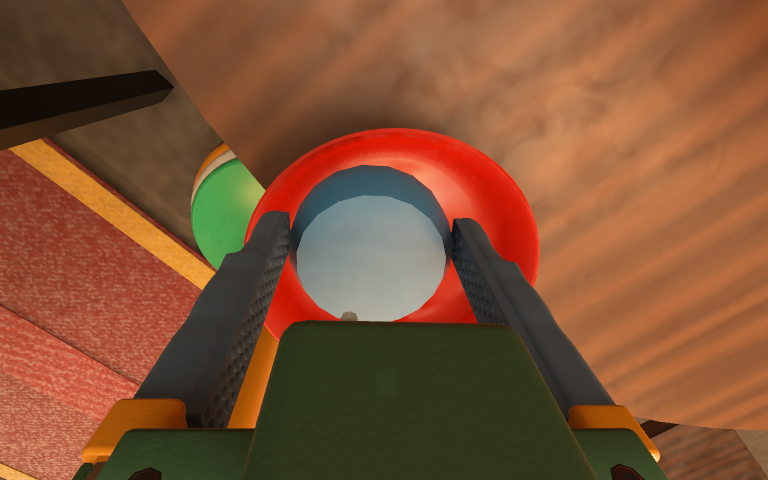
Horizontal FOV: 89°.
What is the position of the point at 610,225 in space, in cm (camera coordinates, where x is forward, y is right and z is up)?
(27.8, 16.2, 1.0)

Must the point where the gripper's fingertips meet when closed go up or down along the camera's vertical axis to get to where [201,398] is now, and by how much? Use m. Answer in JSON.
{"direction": "down", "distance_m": 0.035}

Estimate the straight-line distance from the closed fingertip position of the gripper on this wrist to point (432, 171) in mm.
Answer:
87

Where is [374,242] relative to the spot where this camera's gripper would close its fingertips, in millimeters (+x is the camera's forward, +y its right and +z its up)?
(-17, 2, -4)

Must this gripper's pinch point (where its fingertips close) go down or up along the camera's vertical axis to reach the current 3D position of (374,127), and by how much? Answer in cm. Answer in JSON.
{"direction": "up", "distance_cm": 6.6}

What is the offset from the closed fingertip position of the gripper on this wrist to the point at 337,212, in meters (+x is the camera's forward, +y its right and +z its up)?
(-0.024, -0.012, 0.007)

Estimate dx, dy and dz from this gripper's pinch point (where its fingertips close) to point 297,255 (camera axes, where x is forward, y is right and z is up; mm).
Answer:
(-16, -29, -9)

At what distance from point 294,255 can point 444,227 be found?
61mm

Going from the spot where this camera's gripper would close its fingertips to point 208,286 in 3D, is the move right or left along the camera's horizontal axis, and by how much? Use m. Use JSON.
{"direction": "left", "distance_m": 0.044}

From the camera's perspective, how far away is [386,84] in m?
0.229

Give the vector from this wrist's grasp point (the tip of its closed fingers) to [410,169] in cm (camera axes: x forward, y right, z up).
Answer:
(7.1, 2.2, 4.0)

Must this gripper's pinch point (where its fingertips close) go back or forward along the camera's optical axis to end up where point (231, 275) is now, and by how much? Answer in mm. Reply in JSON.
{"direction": "back", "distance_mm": 54}

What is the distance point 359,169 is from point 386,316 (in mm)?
64

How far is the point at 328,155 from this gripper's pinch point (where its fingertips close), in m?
0.065

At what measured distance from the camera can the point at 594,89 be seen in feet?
0.770

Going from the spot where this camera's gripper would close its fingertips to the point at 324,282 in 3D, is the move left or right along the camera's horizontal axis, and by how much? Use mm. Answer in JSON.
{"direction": "left", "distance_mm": 19}

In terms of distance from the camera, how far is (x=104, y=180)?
3.381ft

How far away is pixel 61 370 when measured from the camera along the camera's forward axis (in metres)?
1.304

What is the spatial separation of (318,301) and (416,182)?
64 millimetres

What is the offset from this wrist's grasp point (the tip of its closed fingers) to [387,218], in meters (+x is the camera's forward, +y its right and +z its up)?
(-0.022, 0.007, 0.005)
